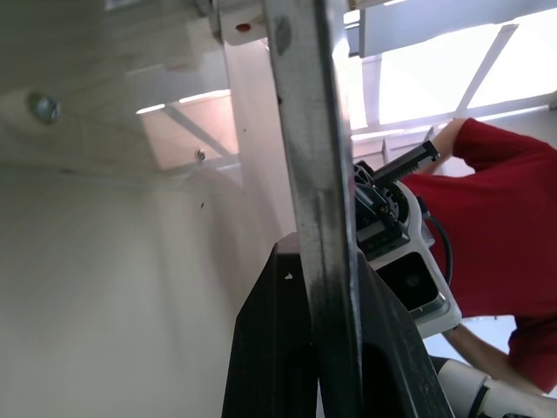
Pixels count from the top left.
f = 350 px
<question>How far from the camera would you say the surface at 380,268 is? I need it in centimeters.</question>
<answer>Roughly 21.4cm</answer>
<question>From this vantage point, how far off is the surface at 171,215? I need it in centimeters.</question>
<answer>Roughly 21.6cm</answer>
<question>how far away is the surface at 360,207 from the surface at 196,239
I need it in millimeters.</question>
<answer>Roughly 115mm</answer>
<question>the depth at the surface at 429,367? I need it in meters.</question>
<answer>Roughly 0.061m</answer>
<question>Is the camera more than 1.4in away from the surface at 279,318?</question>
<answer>Yes</answer>
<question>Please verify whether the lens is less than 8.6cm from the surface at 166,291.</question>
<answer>No</answer>
